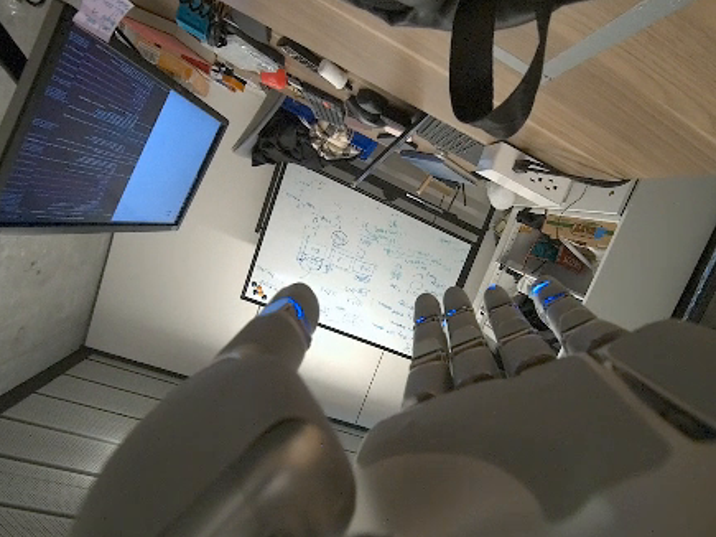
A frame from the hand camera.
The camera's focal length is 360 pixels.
Does pixel x=196, y=157 or the backpack strap near x=473, y=60 sit farther from the camera? Use a full sentence.
Ranking pixel x=196, y=157 and the backpack strap near x=473, y=60 by depth, the farther comes out as pixel x=196, y=157.
How far is pixel x=627, y=206 from me, looking through this camera? Use a full sentence.
The estimated depth of pixel x=627, y=206 from the camera is 1.42 m.
Depth of pixel x=30, y=373 from the viewer? Use a full sentence.
In camera coordinates, pixel x=30, y=373 has a depth of 2.02 m.
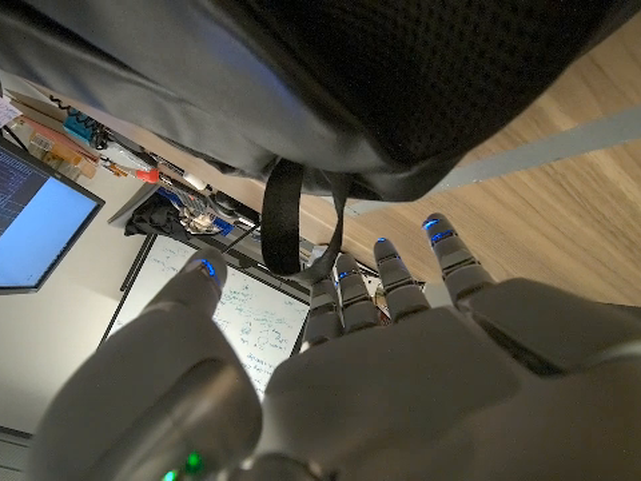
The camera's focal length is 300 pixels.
Does pixel x=80, y=230 or pixel x=544, y=72 sit farther from the camera? Use a full sentence.
Ranking pixel x=80, y=230 and pixel x=544, y=72 by depth, the farther comes out as pixel x=80, y=230.
How far is the backpack near x=410, y=80 from me, looking through this camera? Use a full sentence.
The estimated depth of the backpack near x=410, y=80 from the camera is 0.09 m.
Depth of pixel x=534, y=181 from the viewer? Use a full sentence.
In camera coordinates, pixel x=534, y=181 has a depth of 0.19 m.
